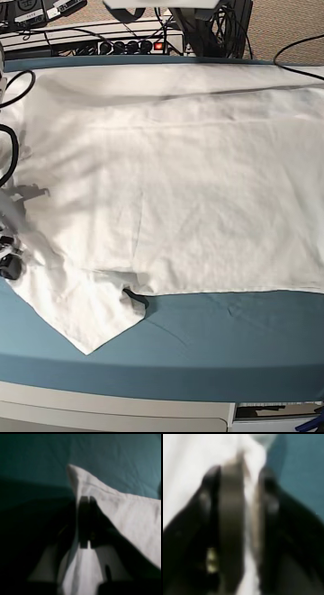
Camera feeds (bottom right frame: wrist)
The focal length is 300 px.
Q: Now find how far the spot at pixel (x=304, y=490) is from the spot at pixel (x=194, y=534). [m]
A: Roughly 0.058m.
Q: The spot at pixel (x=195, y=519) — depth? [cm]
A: Around 8.7cm.
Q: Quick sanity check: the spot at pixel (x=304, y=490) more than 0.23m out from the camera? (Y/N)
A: N.
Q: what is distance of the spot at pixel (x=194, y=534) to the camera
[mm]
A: 82mm, roughly.
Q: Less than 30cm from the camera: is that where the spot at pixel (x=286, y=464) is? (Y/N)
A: Y.
